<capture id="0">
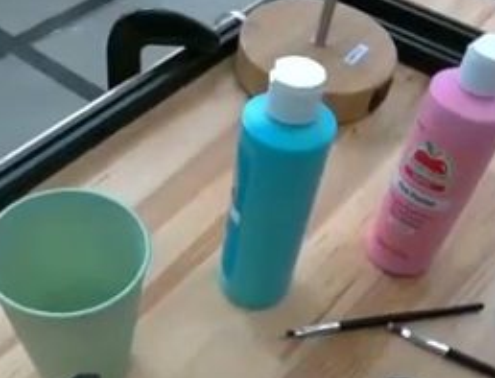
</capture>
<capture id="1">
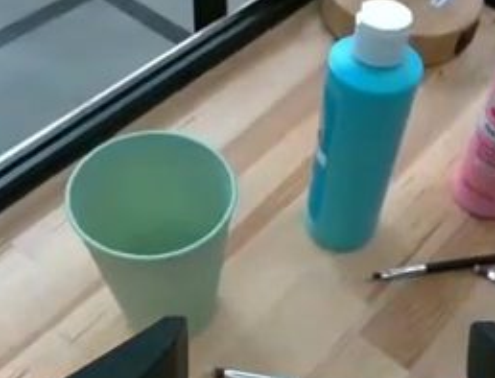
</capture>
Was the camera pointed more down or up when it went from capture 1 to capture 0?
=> up
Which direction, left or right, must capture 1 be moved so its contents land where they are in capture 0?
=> left
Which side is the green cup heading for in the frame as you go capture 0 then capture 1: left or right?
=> right
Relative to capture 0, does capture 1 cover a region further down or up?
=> down
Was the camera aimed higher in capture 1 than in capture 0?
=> no
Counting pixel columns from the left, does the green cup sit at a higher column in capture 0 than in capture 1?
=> no
